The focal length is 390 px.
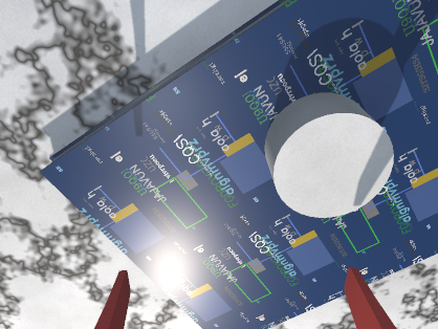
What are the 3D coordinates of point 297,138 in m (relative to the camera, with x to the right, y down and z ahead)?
(0.030, -0.010, 0.149)

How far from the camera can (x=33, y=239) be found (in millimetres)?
214

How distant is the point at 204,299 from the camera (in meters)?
0.222

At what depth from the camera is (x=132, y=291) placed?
0.777ft

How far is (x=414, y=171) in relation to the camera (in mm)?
187

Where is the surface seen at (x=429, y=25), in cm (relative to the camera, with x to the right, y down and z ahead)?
(8.2, -5.4, 15.5)

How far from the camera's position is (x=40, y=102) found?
0.579 feet

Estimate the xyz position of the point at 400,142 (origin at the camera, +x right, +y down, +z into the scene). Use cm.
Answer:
(8.3, -1.0, 18.0)

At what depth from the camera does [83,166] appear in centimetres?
17.7

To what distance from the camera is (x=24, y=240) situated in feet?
0.701

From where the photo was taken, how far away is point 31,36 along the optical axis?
16.3 cm

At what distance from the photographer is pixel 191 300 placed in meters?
0.222
